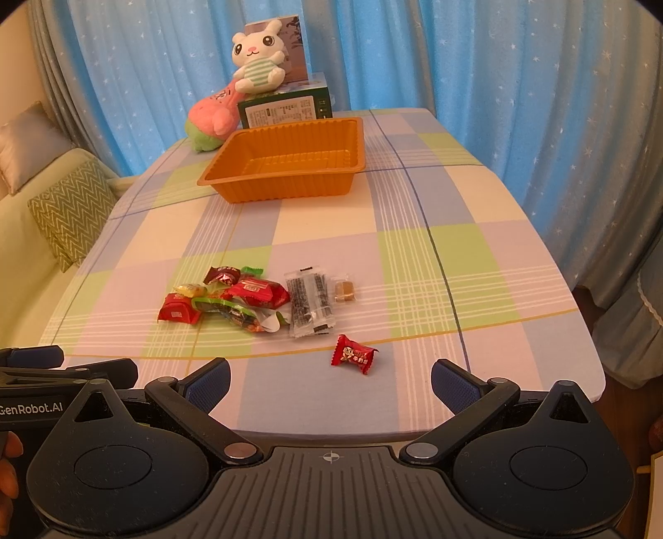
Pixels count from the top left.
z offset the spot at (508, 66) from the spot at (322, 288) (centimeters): 26.8
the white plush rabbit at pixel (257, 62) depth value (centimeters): 53.9
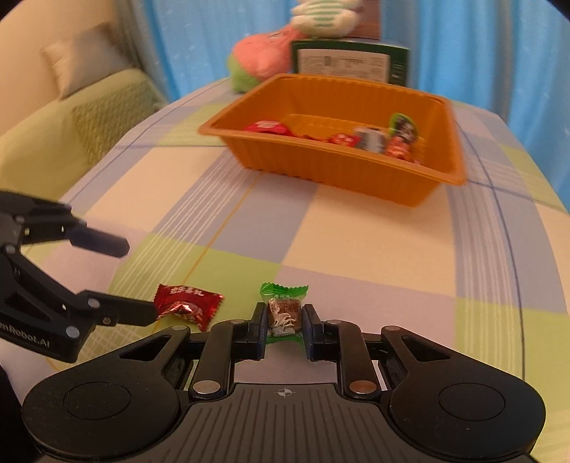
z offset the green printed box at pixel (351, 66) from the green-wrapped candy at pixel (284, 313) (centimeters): 22.8
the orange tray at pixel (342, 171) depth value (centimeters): 24.5
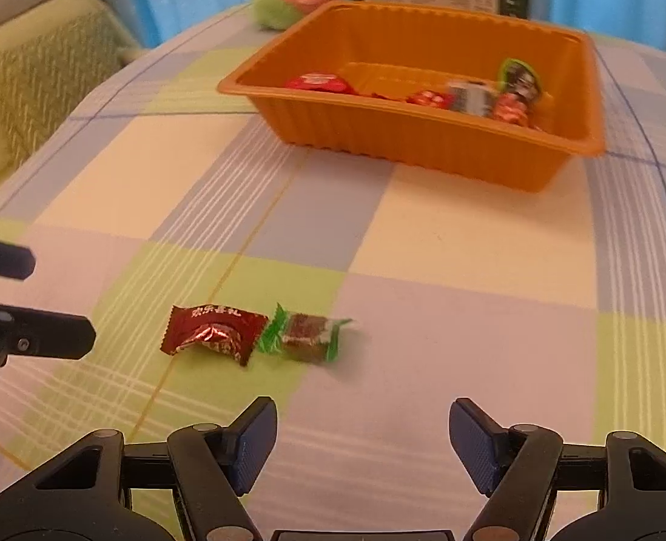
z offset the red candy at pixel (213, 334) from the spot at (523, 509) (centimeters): 16.4
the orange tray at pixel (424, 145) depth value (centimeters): 30.0
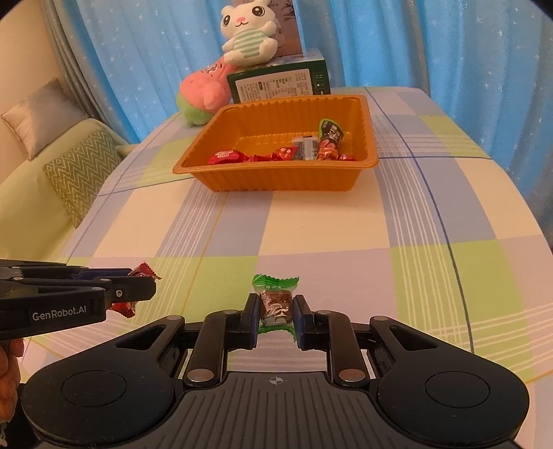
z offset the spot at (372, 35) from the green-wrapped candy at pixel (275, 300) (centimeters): 43.4
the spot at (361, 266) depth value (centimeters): 25.4
